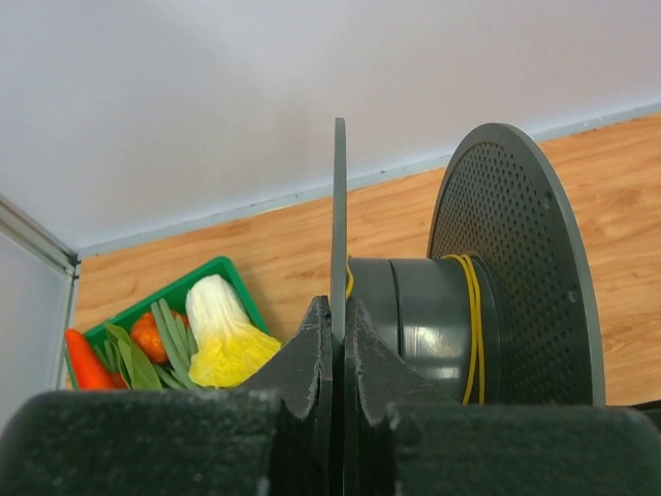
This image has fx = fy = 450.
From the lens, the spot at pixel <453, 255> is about 19.3 cm away.
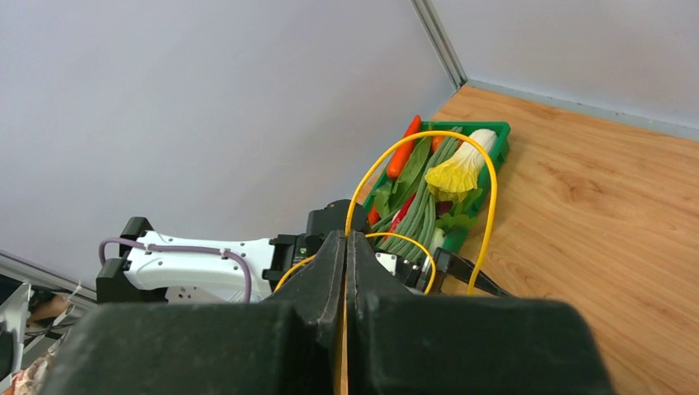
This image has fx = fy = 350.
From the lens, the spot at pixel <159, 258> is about 42.9 cm away.
